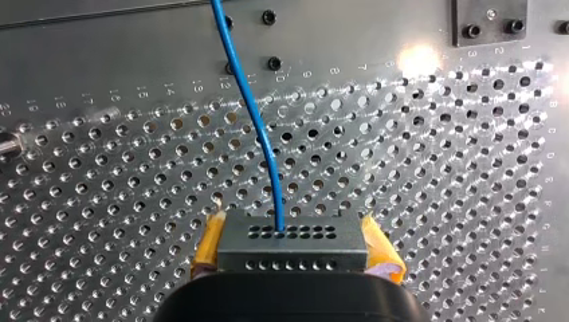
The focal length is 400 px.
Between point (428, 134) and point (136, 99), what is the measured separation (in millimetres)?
220

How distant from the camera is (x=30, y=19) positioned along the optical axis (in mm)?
277

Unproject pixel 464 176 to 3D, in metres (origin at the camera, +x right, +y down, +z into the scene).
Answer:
(0.141, 0.003, 0.319)

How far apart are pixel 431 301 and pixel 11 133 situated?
0.357m

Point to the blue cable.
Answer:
(258,121)

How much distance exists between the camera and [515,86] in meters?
0.302

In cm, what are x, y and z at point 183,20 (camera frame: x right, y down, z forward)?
(-7.1, -10.5, 28.1)

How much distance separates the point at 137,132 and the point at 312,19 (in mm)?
151

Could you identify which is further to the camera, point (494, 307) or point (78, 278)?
point (494, 307)

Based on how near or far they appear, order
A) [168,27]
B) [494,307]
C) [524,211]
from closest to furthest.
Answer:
[168,27], [524,211], [494,307]

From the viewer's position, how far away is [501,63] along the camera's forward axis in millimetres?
297

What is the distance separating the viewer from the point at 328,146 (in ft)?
1.026

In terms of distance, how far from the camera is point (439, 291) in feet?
1.134

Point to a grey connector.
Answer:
[293, 231]

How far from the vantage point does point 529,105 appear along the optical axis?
0.306m

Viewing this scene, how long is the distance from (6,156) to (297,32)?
9.15 inches

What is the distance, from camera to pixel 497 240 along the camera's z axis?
0.334 metres

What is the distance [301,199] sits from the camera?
319mm

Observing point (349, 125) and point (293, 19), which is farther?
point (349, 125)
